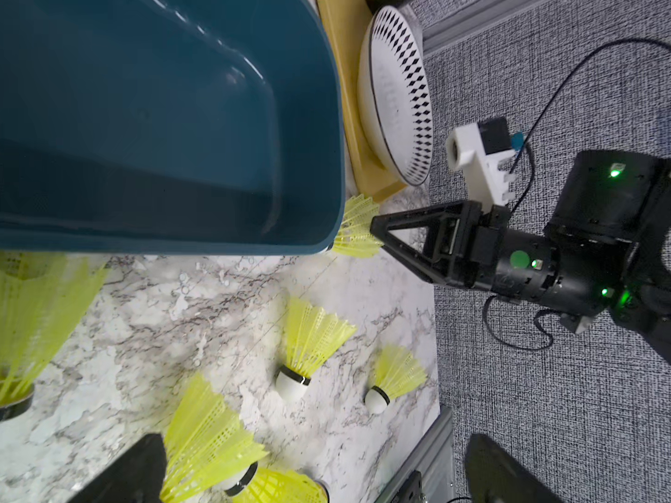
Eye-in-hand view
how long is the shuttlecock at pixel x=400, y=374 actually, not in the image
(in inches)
Approximately 2.5 inches
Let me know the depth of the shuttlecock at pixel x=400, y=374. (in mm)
Approximately 369 millimeters
